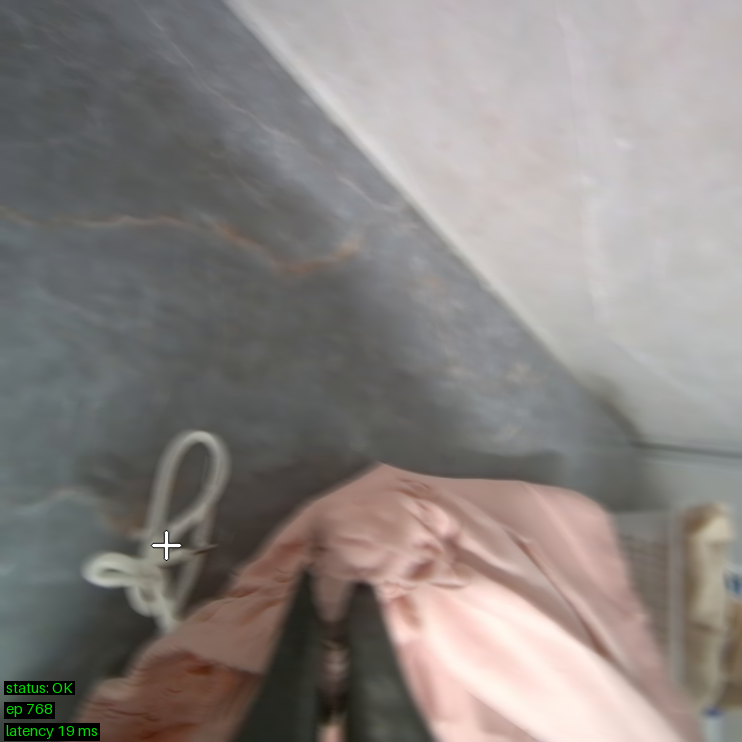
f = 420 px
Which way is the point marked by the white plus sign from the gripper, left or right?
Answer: left
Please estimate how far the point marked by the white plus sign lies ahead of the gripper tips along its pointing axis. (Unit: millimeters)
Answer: about 86 mm
